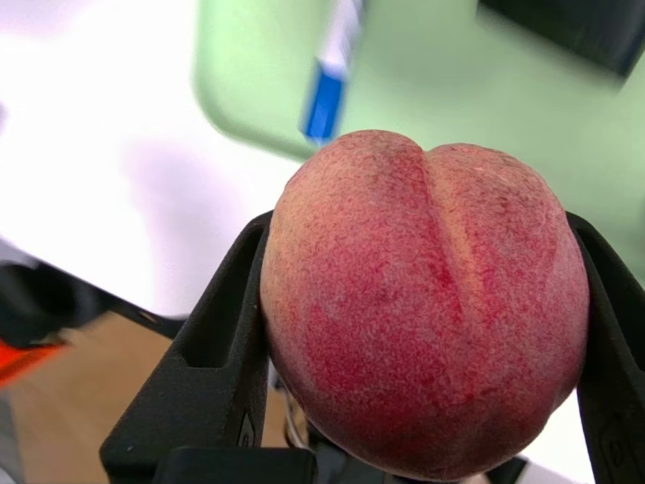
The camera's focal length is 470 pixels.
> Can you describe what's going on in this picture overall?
A reddish peach is held between two black gripper fingers close to the camera. Behind it, out of focus, are a white surface and a pale green tray-like area with a blue-and-white stick-shaped item and a dark object on it. A brown area and a bit of bright orange show at the lower left.
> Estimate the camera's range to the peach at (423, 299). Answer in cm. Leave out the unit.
7.2
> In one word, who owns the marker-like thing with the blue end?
Unknown
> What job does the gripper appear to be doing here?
Picking up or moving a peach
